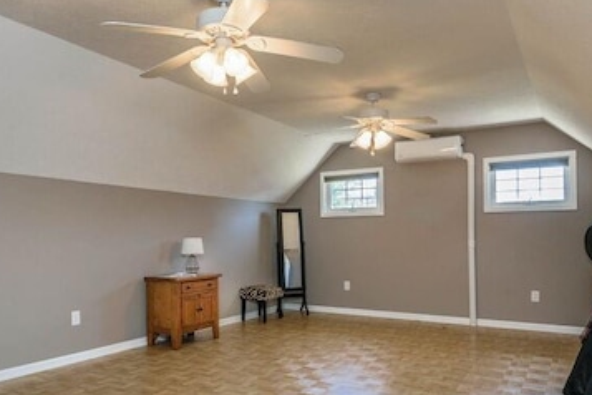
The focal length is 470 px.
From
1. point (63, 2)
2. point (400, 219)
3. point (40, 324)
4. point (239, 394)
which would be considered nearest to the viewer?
point (63, 2)

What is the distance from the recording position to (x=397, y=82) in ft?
13.2

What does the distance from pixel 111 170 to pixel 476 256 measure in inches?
168

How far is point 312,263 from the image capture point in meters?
6.91

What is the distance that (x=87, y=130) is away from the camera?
3.88 metres

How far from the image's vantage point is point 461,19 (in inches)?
115

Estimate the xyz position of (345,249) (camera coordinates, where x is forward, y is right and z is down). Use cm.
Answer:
(666, 70, 77)

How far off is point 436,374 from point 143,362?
2556mm

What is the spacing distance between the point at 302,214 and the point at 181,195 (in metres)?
2.15

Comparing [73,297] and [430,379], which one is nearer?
[430,379]

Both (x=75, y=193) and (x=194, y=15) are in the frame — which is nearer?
(x=194, y=15)

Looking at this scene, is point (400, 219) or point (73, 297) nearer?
point (73, 297)

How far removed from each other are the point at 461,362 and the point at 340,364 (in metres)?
1.05

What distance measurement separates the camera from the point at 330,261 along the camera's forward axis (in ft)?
22.2

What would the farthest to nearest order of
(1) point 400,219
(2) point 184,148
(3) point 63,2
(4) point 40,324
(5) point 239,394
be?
(1) point 400,219 → (2) point 184,148 → (4) point 40,324 → (5) point 239,394 → (3) point 63,2

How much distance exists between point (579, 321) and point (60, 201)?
18.0 ft

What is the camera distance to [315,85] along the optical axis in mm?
4101

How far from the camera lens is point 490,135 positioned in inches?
230

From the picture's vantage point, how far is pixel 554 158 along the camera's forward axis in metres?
5.49

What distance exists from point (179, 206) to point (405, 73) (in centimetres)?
290

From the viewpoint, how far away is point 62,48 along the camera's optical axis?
3.22 m

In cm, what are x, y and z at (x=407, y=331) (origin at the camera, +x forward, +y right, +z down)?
(541, 130, 159)

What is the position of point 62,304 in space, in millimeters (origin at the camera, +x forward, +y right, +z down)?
(4065, -2096, 966)
